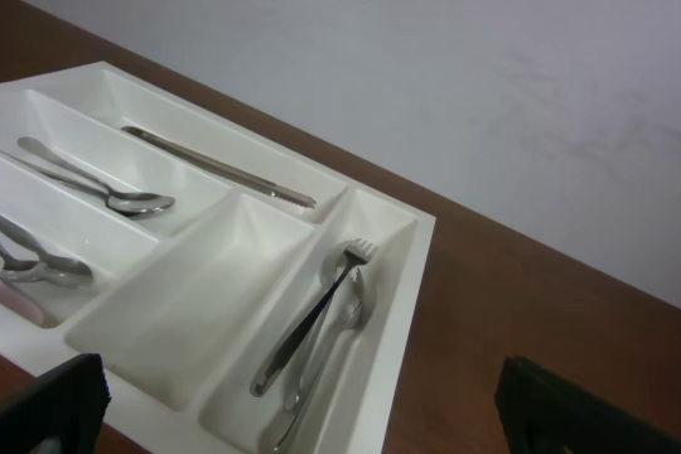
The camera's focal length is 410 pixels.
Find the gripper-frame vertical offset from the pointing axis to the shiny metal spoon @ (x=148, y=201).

Down 6.0 cm.

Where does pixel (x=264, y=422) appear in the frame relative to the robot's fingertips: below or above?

Below.

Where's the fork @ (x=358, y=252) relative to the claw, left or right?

Right.

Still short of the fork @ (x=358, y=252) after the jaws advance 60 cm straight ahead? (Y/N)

N.

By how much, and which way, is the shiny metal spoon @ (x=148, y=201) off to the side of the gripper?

Left 13.5 cm.

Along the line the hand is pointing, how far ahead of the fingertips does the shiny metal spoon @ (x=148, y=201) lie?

Approx. 26.7 cm.

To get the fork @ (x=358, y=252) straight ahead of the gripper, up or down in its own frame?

Down.

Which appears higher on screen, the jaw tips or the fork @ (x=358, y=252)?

The fork @ (x=358, y=252).

